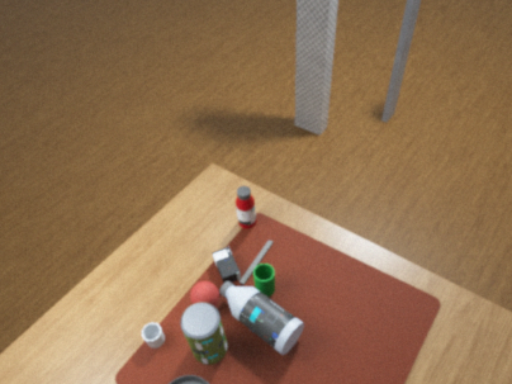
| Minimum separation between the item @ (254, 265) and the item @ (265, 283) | 2.2 centimetres |
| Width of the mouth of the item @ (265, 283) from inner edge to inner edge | 3.6 centimetres |
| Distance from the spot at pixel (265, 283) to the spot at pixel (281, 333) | 10.9 centimetres |
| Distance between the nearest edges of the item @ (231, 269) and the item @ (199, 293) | 2.3 centimetres |
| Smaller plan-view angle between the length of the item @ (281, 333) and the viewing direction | 46° |
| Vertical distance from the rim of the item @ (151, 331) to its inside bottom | 3.2 centimetres |
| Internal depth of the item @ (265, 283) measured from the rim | 5.7 centimetres |
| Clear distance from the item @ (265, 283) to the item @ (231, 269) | 3.5 centimetres |
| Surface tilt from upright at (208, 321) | 89° |
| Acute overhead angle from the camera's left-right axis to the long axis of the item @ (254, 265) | 59° |
